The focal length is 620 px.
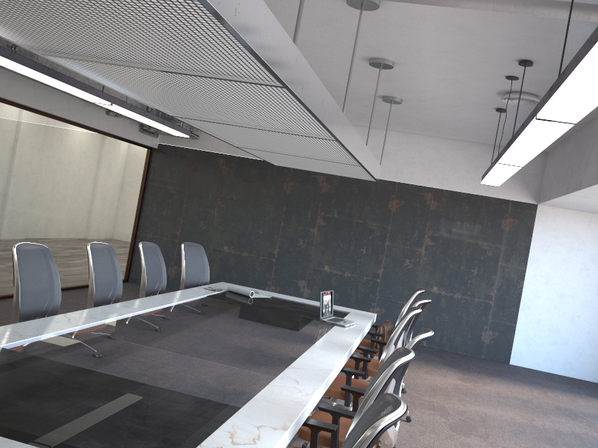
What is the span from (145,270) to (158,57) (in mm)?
3562

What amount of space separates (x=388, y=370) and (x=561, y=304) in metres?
7.74

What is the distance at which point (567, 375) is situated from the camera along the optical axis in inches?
375

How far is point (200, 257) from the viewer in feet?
24.2

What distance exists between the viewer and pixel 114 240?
10.4m

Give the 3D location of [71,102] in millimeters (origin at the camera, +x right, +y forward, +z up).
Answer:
(-3069, 8360, 1637)

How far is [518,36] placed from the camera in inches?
185

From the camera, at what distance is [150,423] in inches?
102

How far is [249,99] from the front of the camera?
3546 millimetres

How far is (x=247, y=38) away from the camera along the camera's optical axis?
7.35 ft

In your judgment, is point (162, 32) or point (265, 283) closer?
point (162, 32)

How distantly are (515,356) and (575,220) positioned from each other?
7.60 ft

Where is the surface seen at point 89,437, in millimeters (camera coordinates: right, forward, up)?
(-785, 2343, -803)

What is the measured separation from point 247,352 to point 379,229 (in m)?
6.31

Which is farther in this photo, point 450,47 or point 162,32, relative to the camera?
point 450,47

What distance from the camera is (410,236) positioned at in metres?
10.1

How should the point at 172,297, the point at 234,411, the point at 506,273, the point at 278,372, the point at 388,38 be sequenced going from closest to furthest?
the point at 234,411, the point at 278,372, the point at 388,38, the point at 172,297, the point at 506,273

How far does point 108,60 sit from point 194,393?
1722 mm

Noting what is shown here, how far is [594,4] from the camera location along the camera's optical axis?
352 cm

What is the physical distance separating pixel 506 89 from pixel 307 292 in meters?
5.21

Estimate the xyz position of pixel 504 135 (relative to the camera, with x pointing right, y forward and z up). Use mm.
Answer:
(2933, 8823, 1264)

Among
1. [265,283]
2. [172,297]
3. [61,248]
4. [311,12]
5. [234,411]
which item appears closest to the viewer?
[234,411]
